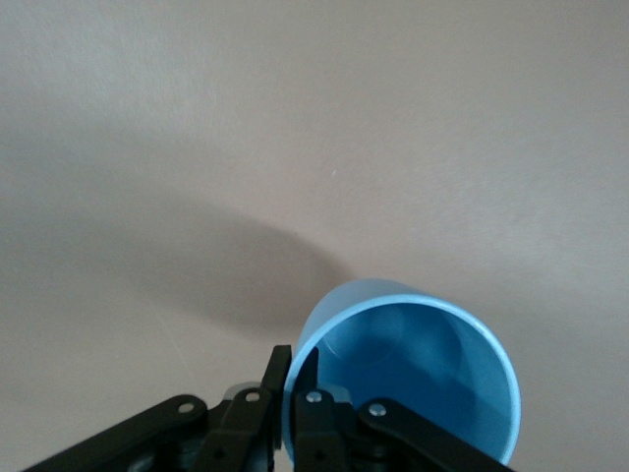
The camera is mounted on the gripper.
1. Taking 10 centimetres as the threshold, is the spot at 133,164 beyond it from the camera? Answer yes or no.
yes
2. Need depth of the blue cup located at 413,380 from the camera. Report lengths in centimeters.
19.3
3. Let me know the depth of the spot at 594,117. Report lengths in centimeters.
24.4
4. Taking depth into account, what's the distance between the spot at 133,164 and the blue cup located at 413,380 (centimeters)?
21.3
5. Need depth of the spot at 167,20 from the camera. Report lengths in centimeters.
23.2
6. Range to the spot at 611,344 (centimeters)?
26.7
